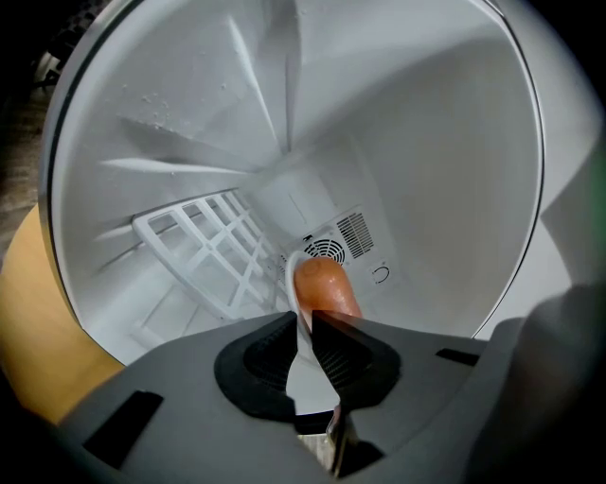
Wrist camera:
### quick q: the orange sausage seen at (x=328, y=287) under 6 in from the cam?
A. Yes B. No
A.

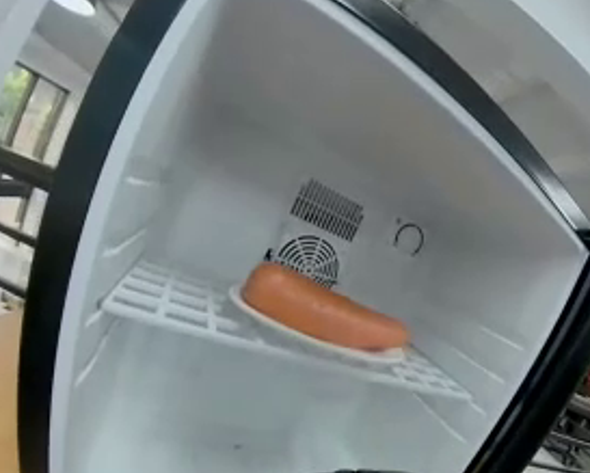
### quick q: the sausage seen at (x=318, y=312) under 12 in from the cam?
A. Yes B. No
A.

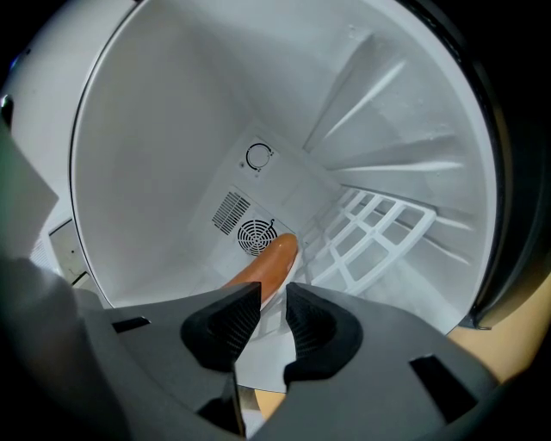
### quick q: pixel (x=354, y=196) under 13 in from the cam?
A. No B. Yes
B.

